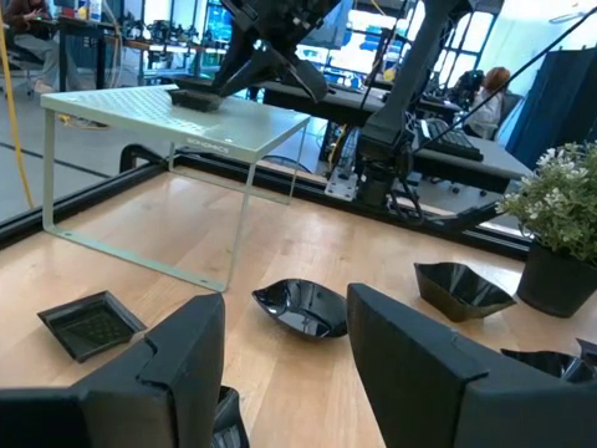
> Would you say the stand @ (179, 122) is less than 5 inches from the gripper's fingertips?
No
